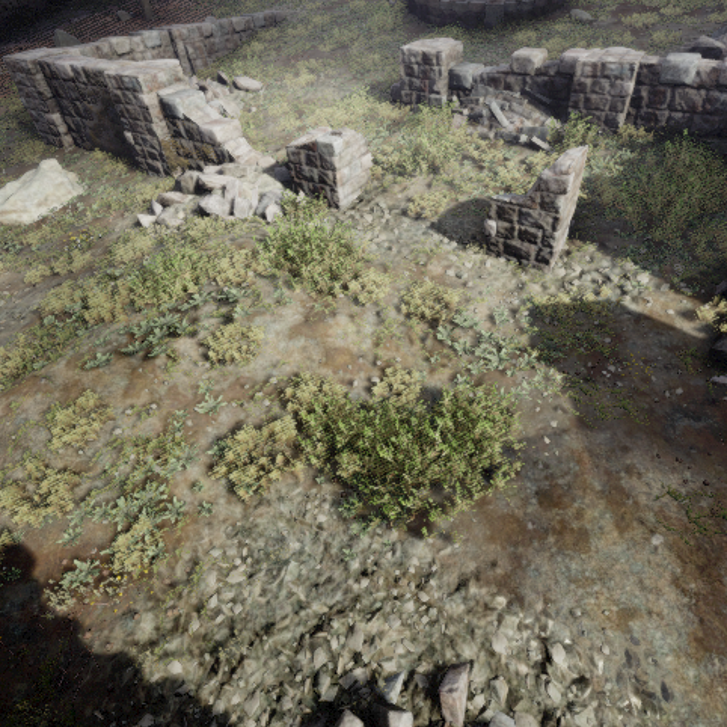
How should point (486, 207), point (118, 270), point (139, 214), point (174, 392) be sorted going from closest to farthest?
1. point (174, 392)
2. point (118, 270)
3. point (486, 207)
4. point (139, 214)

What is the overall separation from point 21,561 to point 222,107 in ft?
43.5

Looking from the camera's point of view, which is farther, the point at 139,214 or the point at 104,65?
the point at 104,65

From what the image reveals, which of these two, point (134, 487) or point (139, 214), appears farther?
point (139, 214)

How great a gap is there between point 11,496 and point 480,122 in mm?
12108

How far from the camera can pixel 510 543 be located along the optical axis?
19.2ft

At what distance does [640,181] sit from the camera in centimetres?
971

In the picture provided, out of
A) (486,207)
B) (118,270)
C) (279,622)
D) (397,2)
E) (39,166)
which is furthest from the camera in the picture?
(397,2)

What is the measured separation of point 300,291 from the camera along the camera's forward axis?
8.40 m

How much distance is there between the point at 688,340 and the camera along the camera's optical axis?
7397 mm

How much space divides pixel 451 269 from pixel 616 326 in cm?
305

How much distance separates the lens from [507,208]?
328 inches

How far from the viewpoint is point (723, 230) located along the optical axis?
854 cm

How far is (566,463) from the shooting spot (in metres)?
6.41

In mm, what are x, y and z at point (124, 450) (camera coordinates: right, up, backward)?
(-3206, -1158, -6816)

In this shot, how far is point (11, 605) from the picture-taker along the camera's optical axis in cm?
578

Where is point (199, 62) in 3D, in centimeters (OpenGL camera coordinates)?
(-580, 1080, -1726)

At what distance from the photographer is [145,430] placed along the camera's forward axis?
6968 mm

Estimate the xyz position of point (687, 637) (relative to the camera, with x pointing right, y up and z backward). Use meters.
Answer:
(3.39, -2.85, -4.95)

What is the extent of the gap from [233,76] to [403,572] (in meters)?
16.6

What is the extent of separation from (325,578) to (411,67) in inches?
496

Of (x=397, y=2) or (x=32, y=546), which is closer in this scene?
(x=32, y=546)

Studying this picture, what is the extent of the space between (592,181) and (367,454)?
799 centimetres
